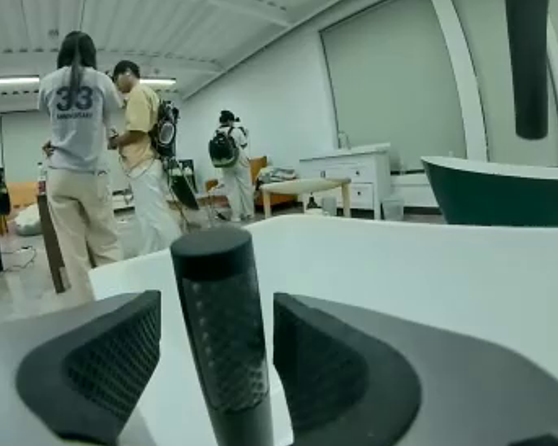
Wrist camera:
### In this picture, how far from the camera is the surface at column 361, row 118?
309.1 cm

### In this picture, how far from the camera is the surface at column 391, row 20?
236.4 cm

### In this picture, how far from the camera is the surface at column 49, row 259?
127.6 cm

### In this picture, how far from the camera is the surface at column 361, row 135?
317.5 cm

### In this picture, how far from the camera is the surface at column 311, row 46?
308.6 cm

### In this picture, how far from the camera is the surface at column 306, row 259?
87.3 cm

